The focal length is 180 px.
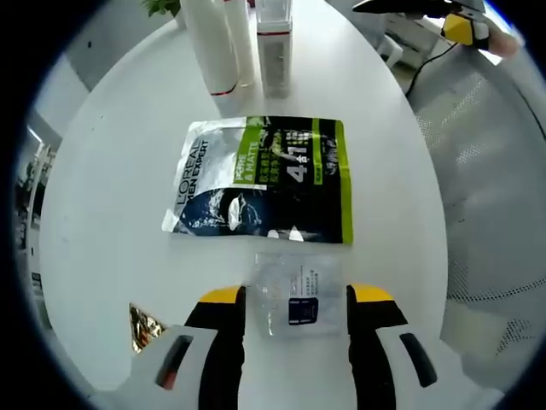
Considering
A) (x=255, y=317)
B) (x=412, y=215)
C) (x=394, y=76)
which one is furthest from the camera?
(x=394, y=76)

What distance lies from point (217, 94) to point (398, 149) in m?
0.19

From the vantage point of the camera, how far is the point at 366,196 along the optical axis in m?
0.15

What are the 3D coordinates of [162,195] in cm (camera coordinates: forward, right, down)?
(14.1, -12.4, -1.4)

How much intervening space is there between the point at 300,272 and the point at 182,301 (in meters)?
0.10

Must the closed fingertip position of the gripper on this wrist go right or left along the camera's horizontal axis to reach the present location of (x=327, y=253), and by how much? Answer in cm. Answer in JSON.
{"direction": "right", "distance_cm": 3.0}

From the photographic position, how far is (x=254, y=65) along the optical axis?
195 mm

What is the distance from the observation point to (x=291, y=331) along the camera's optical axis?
0.12 meters

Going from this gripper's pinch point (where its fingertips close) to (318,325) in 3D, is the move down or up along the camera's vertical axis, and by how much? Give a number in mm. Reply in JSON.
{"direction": "down", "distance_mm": 38}

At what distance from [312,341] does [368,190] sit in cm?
13.4

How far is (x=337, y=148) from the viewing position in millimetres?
155

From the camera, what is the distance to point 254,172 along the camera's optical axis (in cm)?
14.2

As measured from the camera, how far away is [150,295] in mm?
116

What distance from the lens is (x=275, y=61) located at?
0.12m

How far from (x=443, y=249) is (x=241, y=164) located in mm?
215

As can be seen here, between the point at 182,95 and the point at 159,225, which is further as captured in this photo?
the point at 182,95

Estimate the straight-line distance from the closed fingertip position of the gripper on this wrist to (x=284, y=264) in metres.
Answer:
0.01

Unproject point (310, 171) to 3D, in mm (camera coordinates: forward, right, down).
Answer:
(145, 16, -32)

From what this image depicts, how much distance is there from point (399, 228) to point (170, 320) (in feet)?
0.73

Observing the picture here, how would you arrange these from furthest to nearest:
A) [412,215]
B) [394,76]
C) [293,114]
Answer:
1. [394,76]
2. [293,114]
3. [412,215]

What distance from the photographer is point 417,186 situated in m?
0.15

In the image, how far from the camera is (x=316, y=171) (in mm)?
146

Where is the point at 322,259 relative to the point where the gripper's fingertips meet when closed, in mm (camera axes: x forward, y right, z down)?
(8, 27, -13)

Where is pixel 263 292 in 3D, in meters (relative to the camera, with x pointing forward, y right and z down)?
(0.124, -0.021, 0.061)

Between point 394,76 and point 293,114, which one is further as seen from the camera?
point 394,76

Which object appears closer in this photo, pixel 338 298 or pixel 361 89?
pixel 338 298

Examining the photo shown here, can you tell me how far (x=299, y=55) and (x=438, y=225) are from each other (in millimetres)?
301
